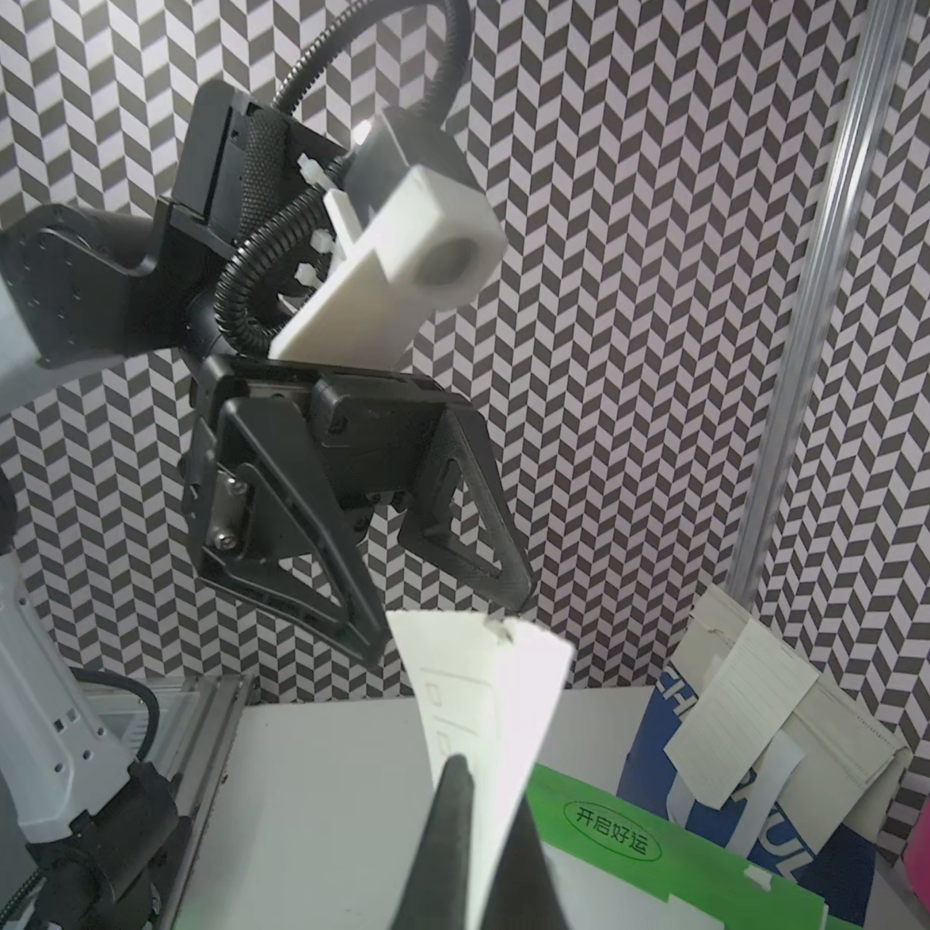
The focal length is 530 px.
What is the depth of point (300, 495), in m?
0.158
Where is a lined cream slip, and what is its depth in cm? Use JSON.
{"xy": [741, 714], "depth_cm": 42.7}
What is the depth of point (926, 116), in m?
0.542
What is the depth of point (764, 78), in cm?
58.2
